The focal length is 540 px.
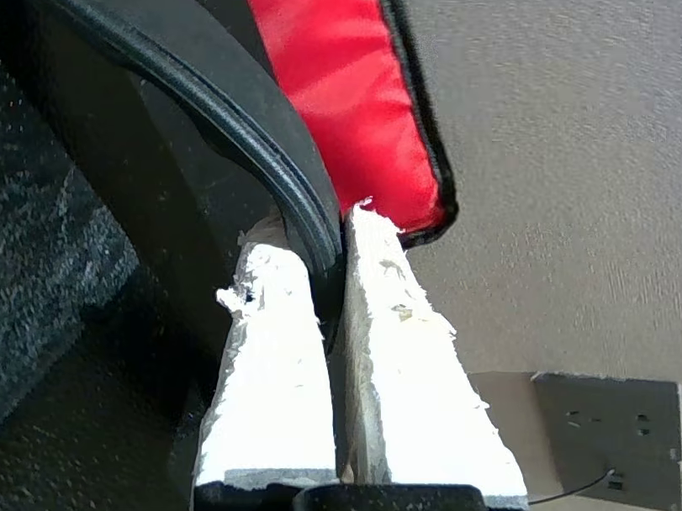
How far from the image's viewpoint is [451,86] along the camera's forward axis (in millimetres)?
309

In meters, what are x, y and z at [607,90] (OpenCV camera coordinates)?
(0.135, -0.084, 0.293)

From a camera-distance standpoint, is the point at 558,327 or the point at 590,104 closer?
the point at 590,104

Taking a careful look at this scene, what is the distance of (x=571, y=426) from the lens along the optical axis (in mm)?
472

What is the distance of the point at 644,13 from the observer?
26.6cm

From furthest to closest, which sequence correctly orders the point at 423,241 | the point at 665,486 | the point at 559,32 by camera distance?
the point at 665,486 → the point at 423,241 → the point at 559,32

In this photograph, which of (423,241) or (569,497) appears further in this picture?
(569,497)

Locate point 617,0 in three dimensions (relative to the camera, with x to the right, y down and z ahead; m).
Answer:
(0.126, -0.118, 0.265)

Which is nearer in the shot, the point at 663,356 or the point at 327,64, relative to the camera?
the point at 327,64

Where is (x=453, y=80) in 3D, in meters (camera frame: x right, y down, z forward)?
(0.061, -0.096, 0.307)

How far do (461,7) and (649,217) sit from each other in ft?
0.542

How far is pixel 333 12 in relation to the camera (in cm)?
28.9

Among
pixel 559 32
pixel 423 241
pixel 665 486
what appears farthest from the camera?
pixel 665 486

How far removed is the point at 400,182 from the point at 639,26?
14.3 centimetres

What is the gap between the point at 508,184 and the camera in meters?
0.341

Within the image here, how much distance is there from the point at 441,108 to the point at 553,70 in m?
0.059

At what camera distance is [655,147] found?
30.7cm

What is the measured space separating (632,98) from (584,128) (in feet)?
0.084

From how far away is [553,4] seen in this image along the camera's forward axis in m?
0.272

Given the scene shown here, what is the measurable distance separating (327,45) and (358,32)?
0.70 inches

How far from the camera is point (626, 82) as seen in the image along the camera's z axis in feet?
0.947

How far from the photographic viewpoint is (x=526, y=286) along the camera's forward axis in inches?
15.38

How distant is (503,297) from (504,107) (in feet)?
0.482
